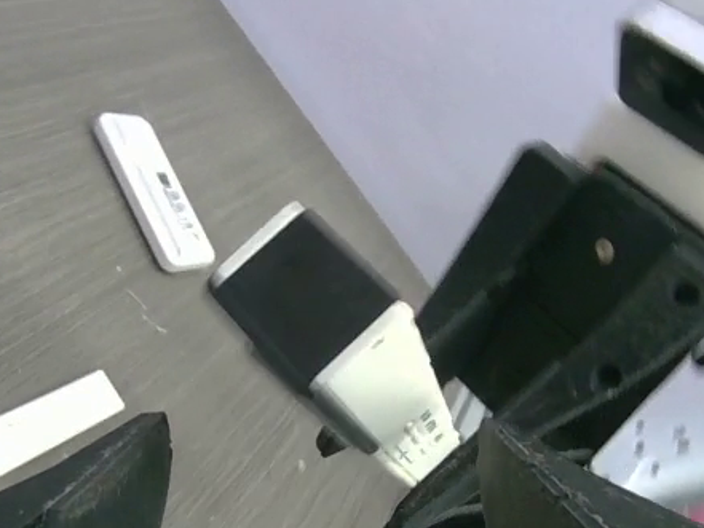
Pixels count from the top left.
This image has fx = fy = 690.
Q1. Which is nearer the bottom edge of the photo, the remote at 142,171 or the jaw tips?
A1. The jaw tips.

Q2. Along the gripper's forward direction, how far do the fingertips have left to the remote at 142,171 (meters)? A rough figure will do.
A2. About 0.35 m.

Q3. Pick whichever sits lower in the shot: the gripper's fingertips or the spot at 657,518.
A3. The spot at 657,518.

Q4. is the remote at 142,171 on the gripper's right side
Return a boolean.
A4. False

